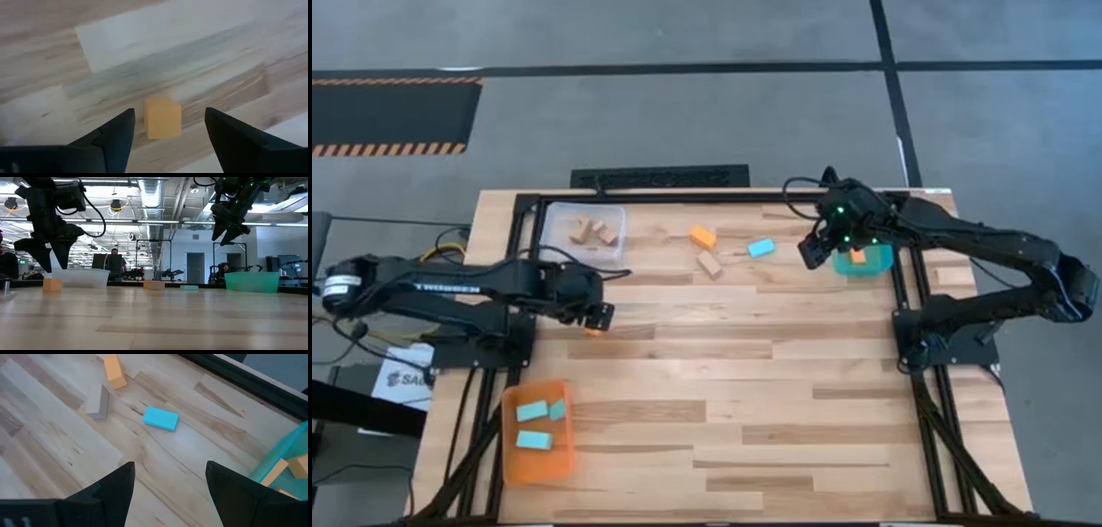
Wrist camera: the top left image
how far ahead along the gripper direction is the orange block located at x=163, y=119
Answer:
0.9 inches.
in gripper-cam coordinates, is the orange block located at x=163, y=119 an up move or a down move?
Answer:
Down.
